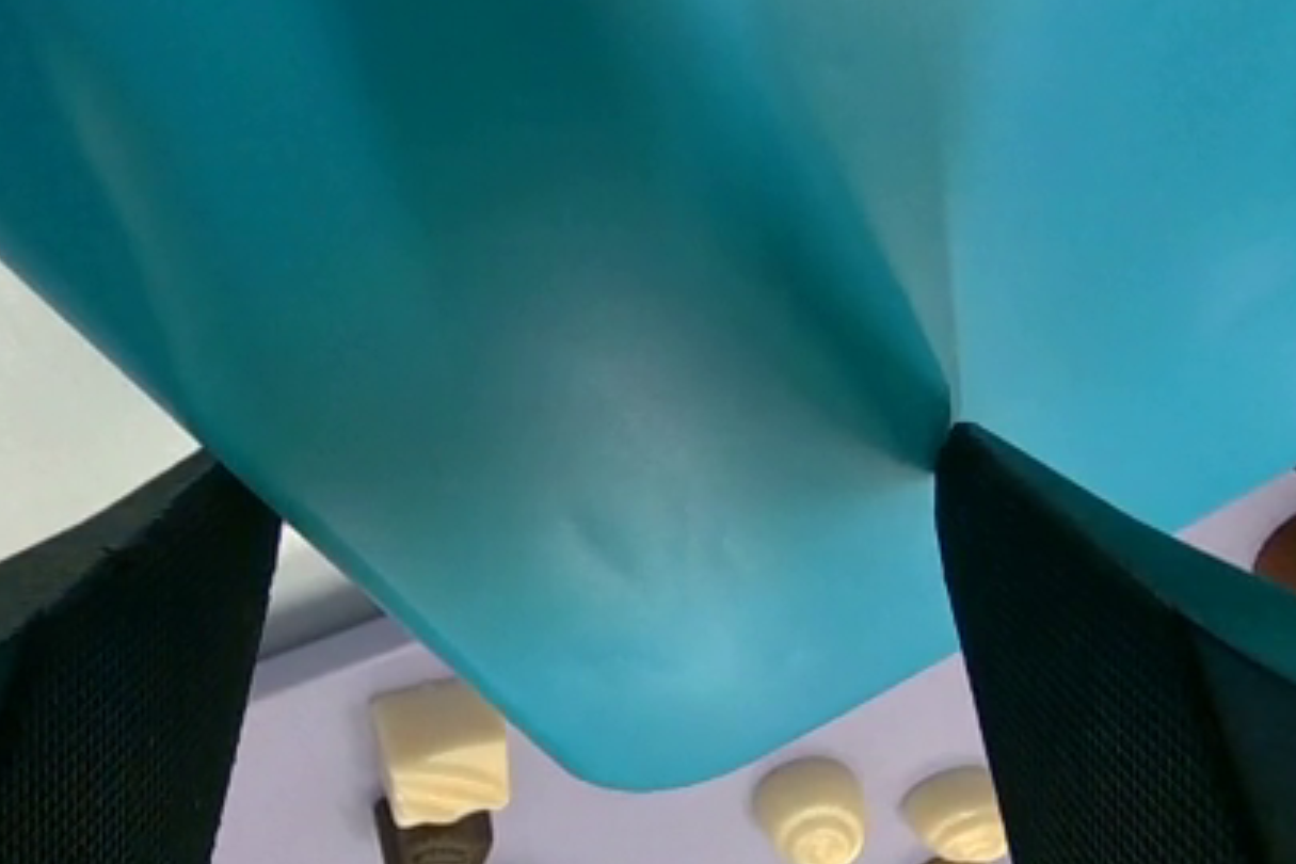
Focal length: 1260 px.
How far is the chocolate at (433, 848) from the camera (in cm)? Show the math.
Physical span ≈ 2.2 cm
Endpoints: (382, 848), (491, 848)
Span in pixels = 491 − 382 = 109 px
Depth = focal length × physical span ÷ span in pixels = 1260 × 2.2 ÷ 109 = 25.4 cm
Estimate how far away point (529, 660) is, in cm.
14.8
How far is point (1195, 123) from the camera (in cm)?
12.7
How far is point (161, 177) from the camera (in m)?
0.10
